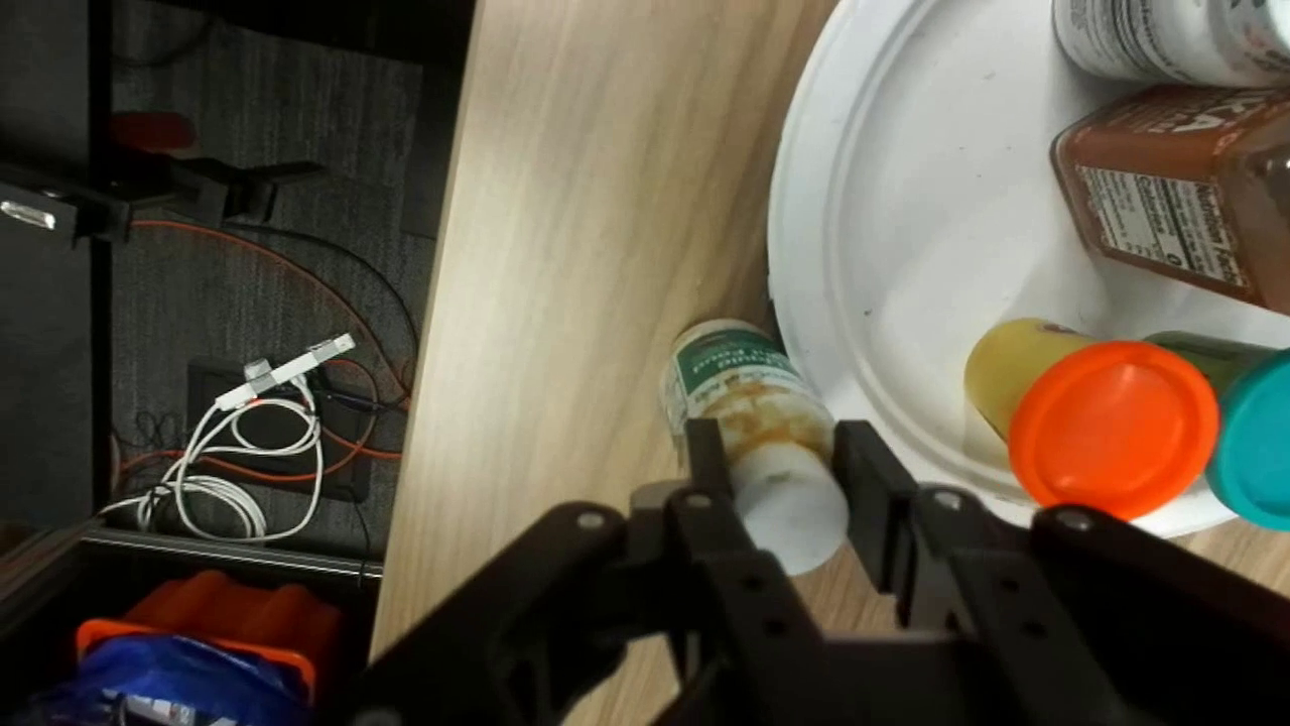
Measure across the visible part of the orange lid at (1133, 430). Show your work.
True size ≈ 5.0 cm
Edge pixels: (1016, 411), (1214, 444)
Size in pixels = sqrt((1214 - 1016)^2 + (444 - 411)^2) = 201 px
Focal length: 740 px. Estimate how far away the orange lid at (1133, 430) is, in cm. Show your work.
Depth = focal length * true size / size in pixels = 740 * 5.0 / 201 = 18.4 cm
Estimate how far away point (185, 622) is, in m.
1.240
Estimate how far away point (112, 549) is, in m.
1.424
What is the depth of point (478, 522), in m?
0.268
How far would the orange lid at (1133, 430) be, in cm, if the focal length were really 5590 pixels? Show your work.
Depth = focal length * true size / size in pixels = 5590 * 5.0 / 201 = 139.1 cm
